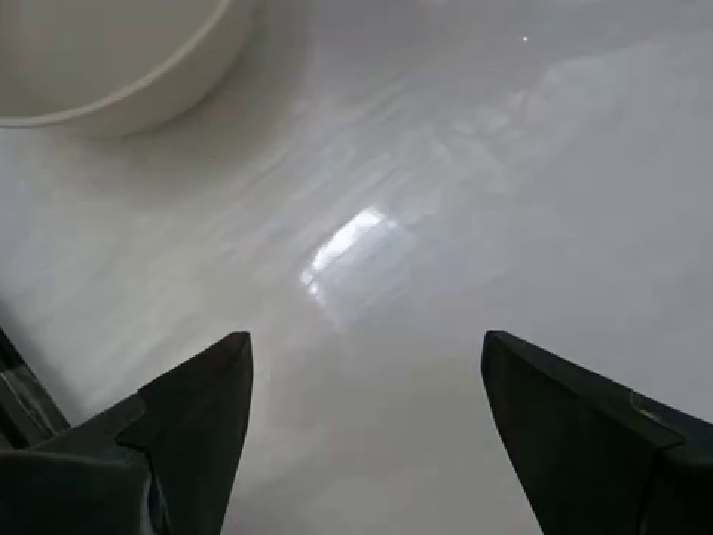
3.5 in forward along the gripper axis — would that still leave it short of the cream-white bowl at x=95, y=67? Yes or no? yes
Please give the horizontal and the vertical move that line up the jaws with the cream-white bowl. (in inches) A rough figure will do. left: 5 in, then up: 3 in
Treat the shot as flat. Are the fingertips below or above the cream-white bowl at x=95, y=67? below
